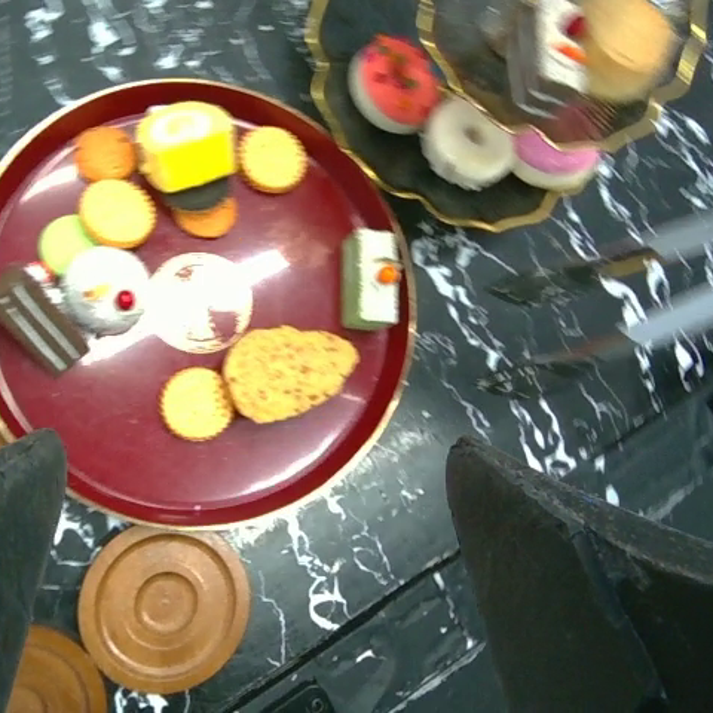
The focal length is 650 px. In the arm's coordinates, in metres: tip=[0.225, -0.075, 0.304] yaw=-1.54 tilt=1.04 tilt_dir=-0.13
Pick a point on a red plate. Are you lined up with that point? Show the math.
Red plate: at (167, 482)
Spot straight below the gripper: (141, 447)
Gap right in the image ≈ 0.017 m
Gap up in the image ≈ -0.023 m
Image right, in the arm's axes = (cos(yaw), sin(yaw)) = (cos(-1.54), sin(-1.54)) = (0.031, -1.000)
Image up, in the arm's axes = (-sin(yaw), cos(yaw)) = (1.000, 0.031)
Move = gap right × image right + gap up × image up = 0.017 × (0.031, -1.000) + (-0.023) × (1.000, 0.031) = (-0.022, -0.018) m
Goal = tip + move = (0.225, -0.075) + (-0.022, -0.018) = (0.203, -0.093) m
Length of the move = √((-0.022)² + (-0.018)²) = 0.028 m
Lined up (within 0.02 m)? 0.028 ≥ 0.02, so no
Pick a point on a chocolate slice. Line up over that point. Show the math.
Chocolate slice: at (14, 297)
Spot straight below the gripper: (141, 447)
Gap right in the image ≈ -0.079 m
Gap up in the image ≈ 0.085 m
Image right, in the arm's axes = (cos(yaw), sin(yaw)) = (cos(-1.54), sin(-1.54)) = (0.031, -1.000)
Image up, in the arm's axes = (-sin(yaw), cos(yaw)) = (1.000, 0.031)
Move = gap right × image right + gap up × image up = -0.079 × (0.031, -1.000) + 0.085 × (1.000, 0.031) = (0.083, 0.082) m
Goal = tip + move = (0.225, -0.075) + (0.083, 0.082) = (0.308, 0.007) m
Length of the move = √(0.083² + 0.082²) = 0.117 m
Lined up already (within 0.02 m)? 0.117 ≥ 0.02, so no
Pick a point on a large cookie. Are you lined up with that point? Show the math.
Large cookie: at (290, 364)
Spot straight below the gripper: (141, 447)
Gap right in the image ≈ 0.095 m
Gap up in the image ≈ 0.055 m
Image right, in the arm's axes = (cos(yaw), sin(yaw)) = (cos(-1.54), sin(-1.54)) = (0.031, -1.000)
Image up, in the arm's axes = (-sin(yaw), cos(yaw)) = (1.000, 0.031)
Move = gap right × image right + gap up × image up = 0.095 × (0.031, -1.000) + 0.055 × (1.000, 0.031) = (0.058, -0.093) m
Goal = tip + move = (0.225, -0.075) + (0.058, -0.093) = (0.283, -0.168) m
Length of the move = √(0.058² + (-0.093)²) = 0.110 m
Lined up (within 0.02 m)? 0.110 ≥ 0.02, so no
